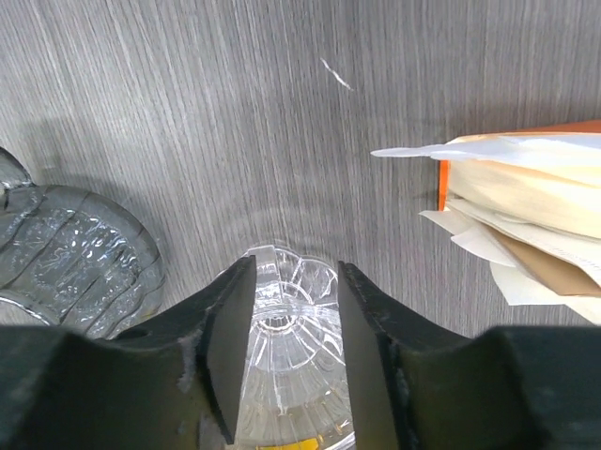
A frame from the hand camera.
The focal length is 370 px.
Give the depth of the spot at pixel (245, 322) relative to the camera. Give it in inches. Leave out the unit.
4.8
Tell me how much more distant the dripper seen at (292, 348) is than the spot at pixel (298, 112). Give it in inches. Leave out the unit.
2.4
I'm trying to figure out if the spot at pixel (453, 51) or the spot at pixel (192, 411) is closer to the camera. Which?
spot at pixel (192, 411)
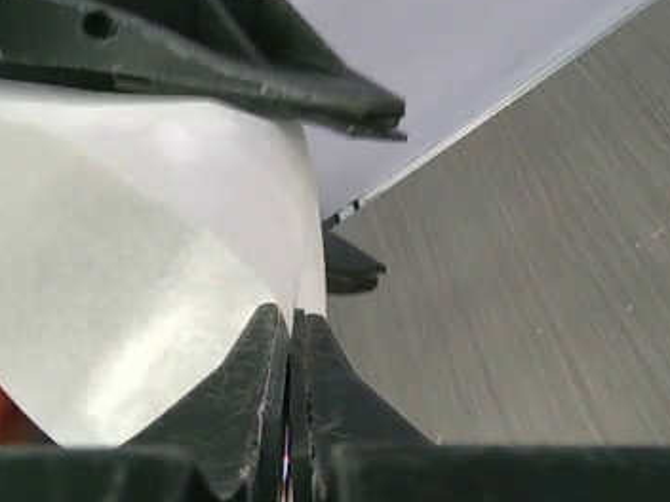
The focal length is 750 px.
Give the depth of the paper seen at (111, 270) relative to the camera. Give it in inches. Leave out the unit.
6.8
Tell me how much more distant the spot at pixel (461, 246) is than the spot at pixel (143, 333). Give it in inches. Leave out the unit.
21.6
I'm trying to figure out if the spot at pixel (366, 326) or the spot at pixel (71, 263) is closer to the camera. Which?
spot at pixel (71, 263)
